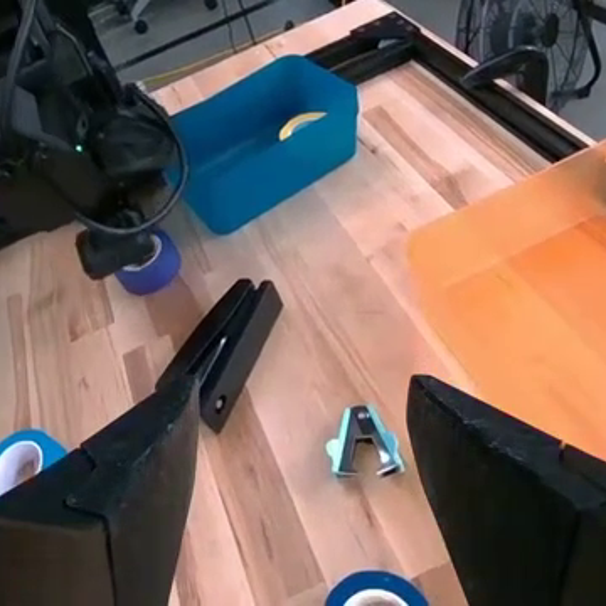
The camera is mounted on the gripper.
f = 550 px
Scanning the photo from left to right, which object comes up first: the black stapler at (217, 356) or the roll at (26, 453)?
The roll.
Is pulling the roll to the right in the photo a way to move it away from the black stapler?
No.
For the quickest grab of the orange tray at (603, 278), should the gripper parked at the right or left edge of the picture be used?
Right.
